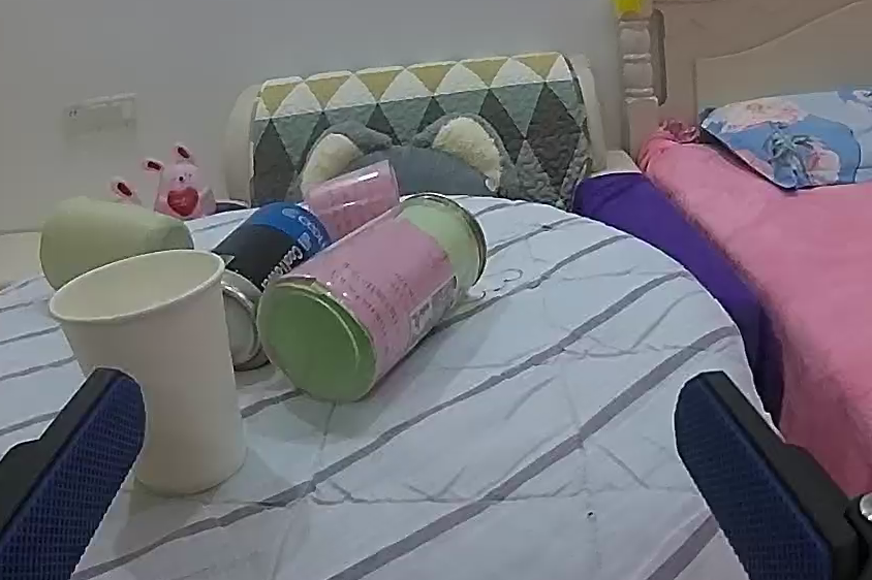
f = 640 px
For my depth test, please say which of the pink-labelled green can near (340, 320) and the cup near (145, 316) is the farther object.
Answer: pink-labelled green can
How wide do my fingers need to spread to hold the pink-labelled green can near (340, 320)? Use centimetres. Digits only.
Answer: 6.2
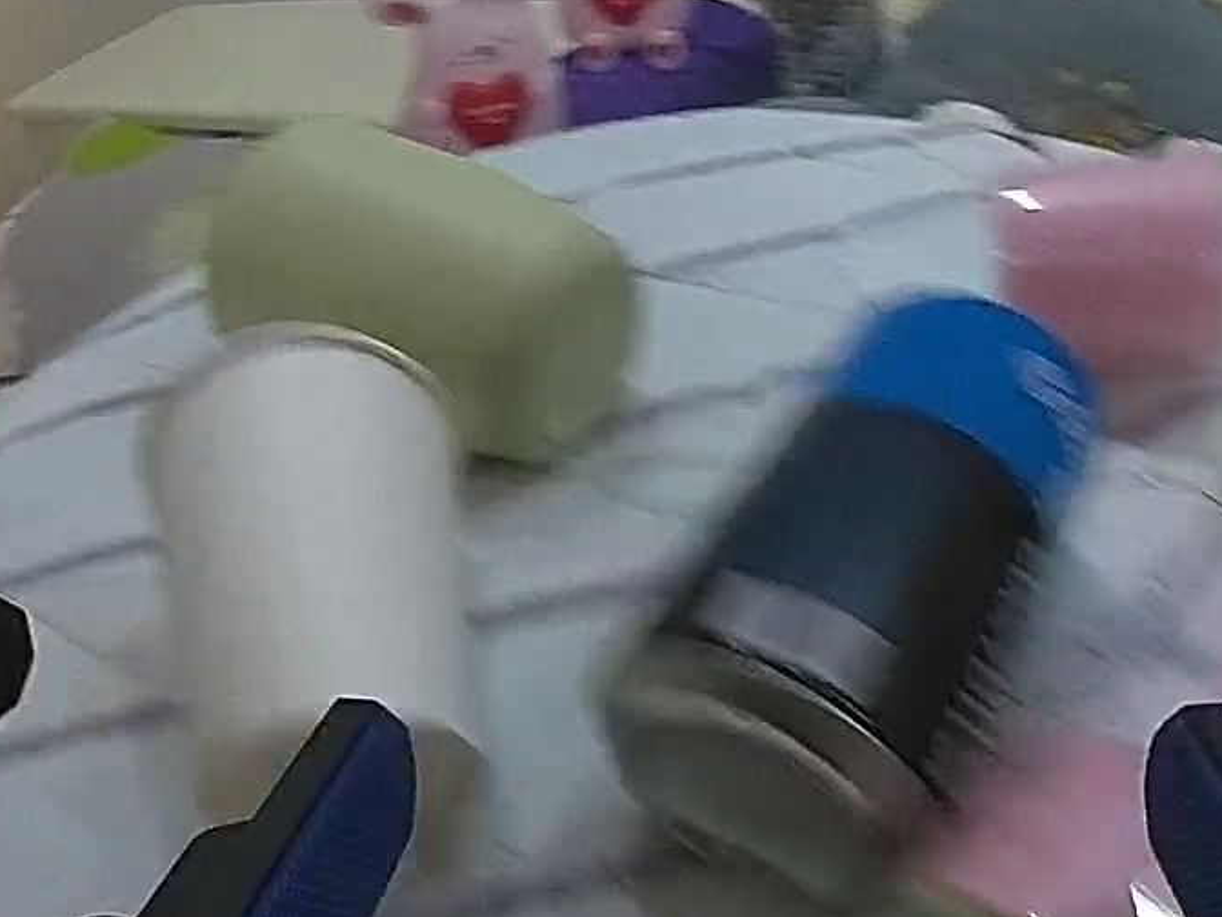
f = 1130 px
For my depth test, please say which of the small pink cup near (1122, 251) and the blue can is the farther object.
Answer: small pink cup
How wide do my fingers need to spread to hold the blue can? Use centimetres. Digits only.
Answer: 5.1
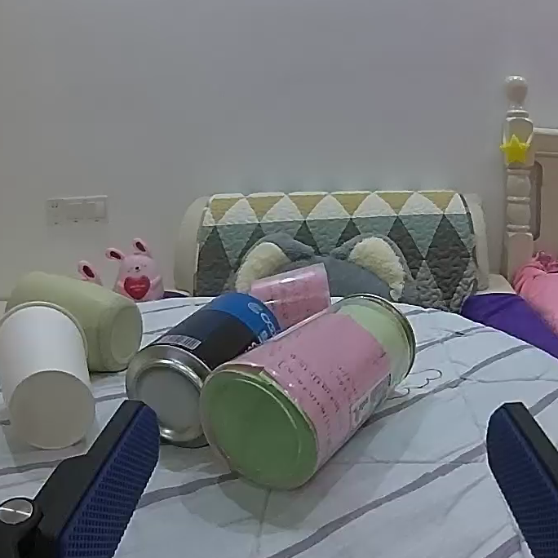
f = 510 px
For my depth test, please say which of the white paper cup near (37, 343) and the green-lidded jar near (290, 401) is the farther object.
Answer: white paper cup
